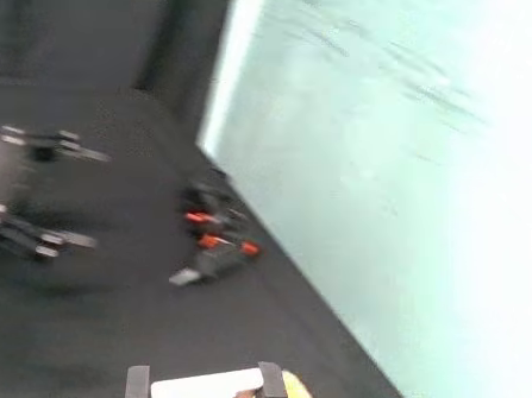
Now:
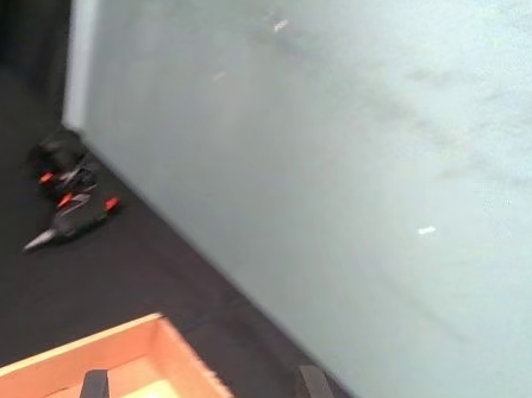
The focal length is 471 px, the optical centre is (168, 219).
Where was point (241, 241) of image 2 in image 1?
[362, 291]
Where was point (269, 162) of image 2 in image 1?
[406, 217]
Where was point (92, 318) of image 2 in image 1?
[225, 358]
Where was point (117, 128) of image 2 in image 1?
[248, 158]
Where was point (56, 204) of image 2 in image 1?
[198, 241]
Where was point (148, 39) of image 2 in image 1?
[292, 78]
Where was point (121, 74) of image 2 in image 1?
[260, 107]
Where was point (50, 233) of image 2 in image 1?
[196, 272]
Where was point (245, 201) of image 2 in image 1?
[373, 252]
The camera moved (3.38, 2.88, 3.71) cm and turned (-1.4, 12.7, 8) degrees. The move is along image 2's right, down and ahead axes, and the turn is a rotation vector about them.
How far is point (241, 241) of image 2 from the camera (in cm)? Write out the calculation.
Same point in image 1: (362, 291)
Lens distortion: small
With the camera's turn undone = (362, 291) rotated by (1.4, -12.7, -8) degrees = (255, 256)
Parallax in y = 256 - 241 = 15 px
Pixels from centre = 256 - 219 = 37 px
Depth = (focal length * move down - pixels from centre * move ahead) / parallax = (471 * 2.88 - 37 * 3.71) / 15 = (1356.48 - 137.27) / 15 = 1219.21 / 15 = 81.3 cm
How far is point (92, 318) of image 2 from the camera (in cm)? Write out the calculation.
Same point in image 1: (225, 358)
Lens distortion: small
With the camera's turn undone = (225, 358) rotated by (1.4, -12.7, -8) degrees = (138, 343)
Parallax in x = 138 - 92 = 46 px
Pixels from centre = 138 - 168 = -30 px
Depth = (focal length * move right - pixels from centre * move ahead) / parallax = (471 * 3.38 - (-30) * 3.71) / 46 = (1591.98 - (-111.3)) / 46 = 1703.28 / 46 = 37.0 cm
